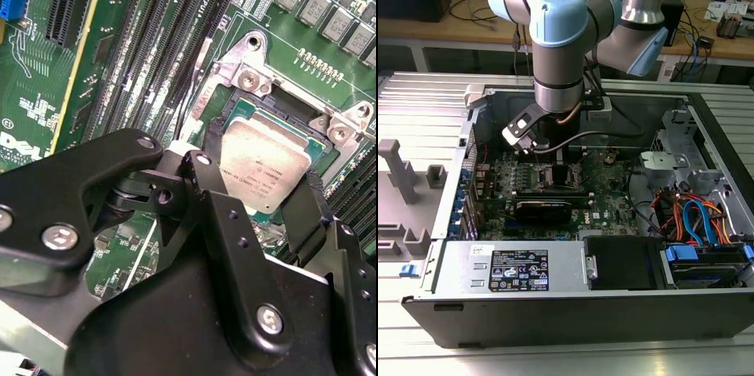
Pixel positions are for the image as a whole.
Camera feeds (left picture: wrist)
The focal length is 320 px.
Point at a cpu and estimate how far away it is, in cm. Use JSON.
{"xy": [262, 170], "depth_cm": 14.9}
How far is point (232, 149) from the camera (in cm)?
14.3
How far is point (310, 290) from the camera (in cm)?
8.6
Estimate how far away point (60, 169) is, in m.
0.078
